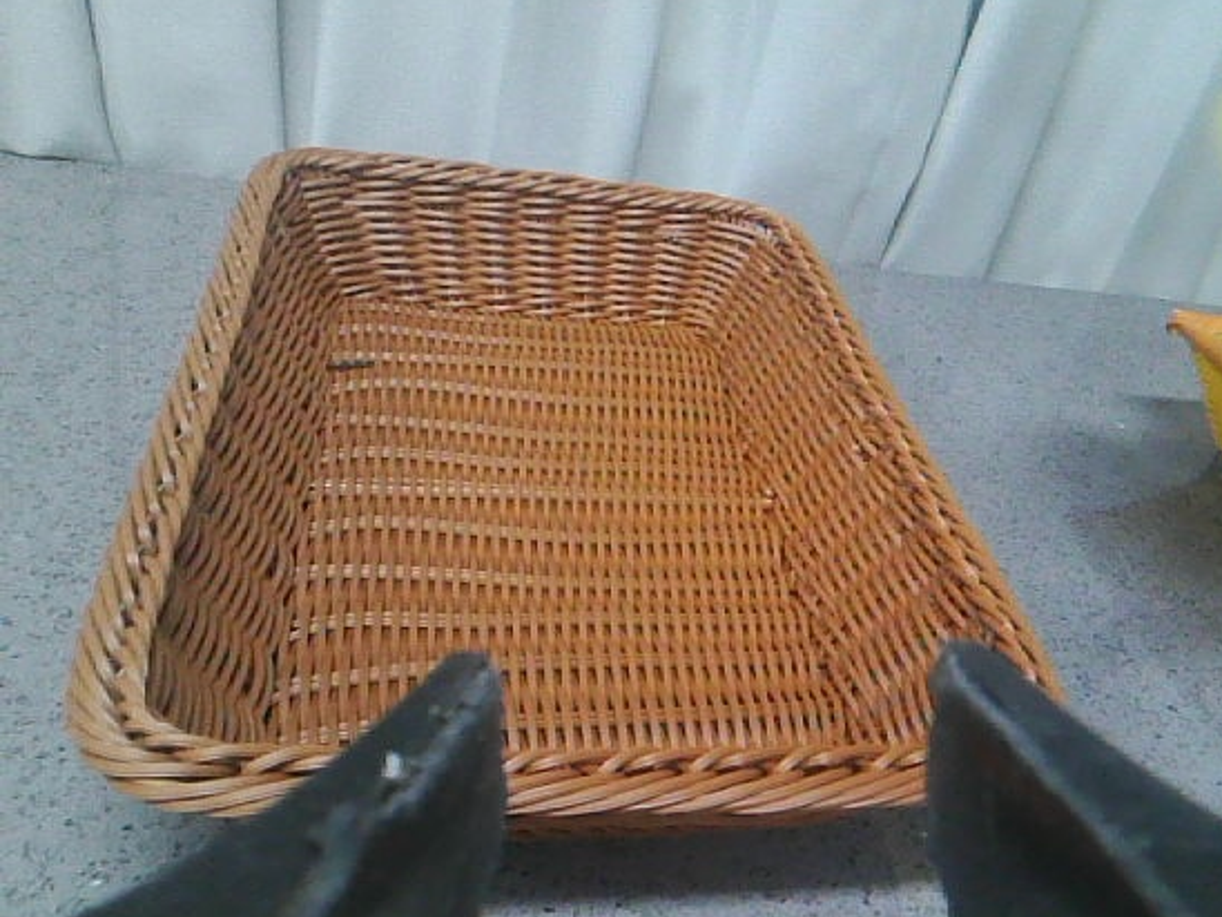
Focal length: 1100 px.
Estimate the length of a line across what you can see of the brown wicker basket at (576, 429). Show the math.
Physical size ≈ 24.3 cm
Edges: (139, 475), (965, 517)
Size in pixels = sqrt((965 - 139)^2 + (517 - 475)^2) = 827 px
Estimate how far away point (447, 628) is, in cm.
34.3
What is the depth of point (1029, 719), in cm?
9.4
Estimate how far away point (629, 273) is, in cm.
51.9
